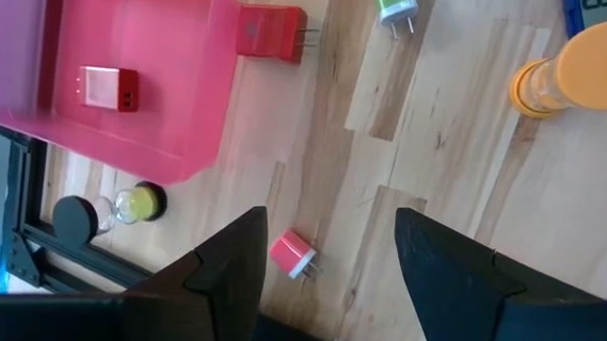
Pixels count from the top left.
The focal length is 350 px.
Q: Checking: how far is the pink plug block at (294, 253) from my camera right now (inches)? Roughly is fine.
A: 12 inches
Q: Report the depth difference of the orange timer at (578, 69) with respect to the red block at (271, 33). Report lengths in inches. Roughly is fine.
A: -5 inches
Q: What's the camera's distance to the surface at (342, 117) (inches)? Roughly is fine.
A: 12 inches
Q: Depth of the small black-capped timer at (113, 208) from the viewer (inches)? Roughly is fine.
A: 13 inches
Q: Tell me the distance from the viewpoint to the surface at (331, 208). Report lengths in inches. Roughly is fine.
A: 13 inches
